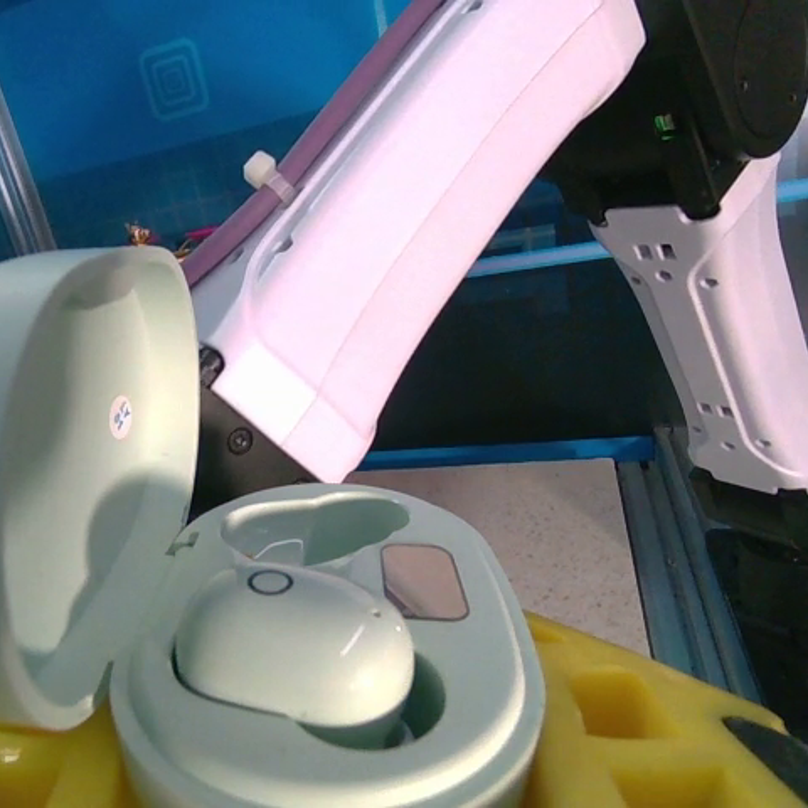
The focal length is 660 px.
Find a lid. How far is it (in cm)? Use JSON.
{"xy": [29, 340], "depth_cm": 4.8}
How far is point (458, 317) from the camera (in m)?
0.745
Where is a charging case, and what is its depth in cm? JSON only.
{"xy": [44, 564], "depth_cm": 6.2}
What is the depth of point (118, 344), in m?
0.077
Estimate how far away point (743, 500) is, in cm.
38.0
